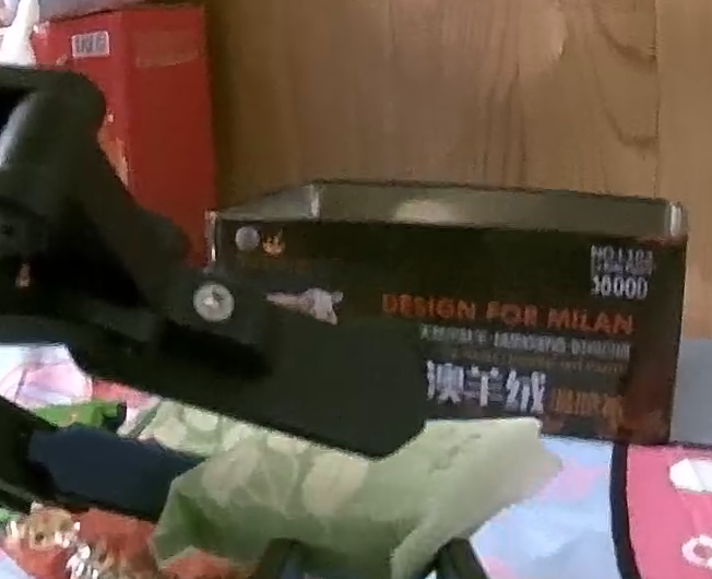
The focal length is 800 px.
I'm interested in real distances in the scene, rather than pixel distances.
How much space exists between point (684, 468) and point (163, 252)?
0.235m

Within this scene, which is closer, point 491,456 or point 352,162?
point 491,456

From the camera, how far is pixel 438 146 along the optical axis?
1.724 ft

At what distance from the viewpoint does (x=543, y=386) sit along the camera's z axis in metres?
0.305

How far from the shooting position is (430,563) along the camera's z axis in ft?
0.420

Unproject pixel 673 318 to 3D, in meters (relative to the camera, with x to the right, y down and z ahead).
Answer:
(0.116, 0.009, 0.284)

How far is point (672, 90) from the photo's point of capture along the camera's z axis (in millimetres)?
441

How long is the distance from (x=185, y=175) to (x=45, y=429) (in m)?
0.409

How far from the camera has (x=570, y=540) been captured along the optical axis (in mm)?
236

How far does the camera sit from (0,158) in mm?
82

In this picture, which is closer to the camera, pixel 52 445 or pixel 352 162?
pixel 52 445

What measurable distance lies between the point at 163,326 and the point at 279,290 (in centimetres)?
22.8

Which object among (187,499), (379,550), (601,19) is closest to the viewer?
(379,550)

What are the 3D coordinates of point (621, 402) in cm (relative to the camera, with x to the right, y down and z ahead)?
(10.1, 4.2, 29.5)

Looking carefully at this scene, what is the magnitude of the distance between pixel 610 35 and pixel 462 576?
410 mm

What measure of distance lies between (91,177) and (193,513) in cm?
9.0

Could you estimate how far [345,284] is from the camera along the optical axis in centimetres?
32.3

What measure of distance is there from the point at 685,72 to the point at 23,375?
1.295 feet

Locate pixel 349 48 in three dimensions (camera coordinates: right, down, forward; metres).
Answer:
(-0.004, -0.163, 0.535)

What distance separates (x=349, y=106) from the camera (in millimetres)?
547

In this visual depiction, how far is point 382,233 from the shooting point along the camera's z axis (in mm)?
313

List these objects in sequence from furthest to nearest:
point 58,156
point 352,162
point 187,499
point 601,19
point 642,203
1. point 352,162
2. point 601,19
3. point 642,203
4. point 187,499
5. point 58,156

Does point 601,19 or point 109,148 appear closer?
point 601,19
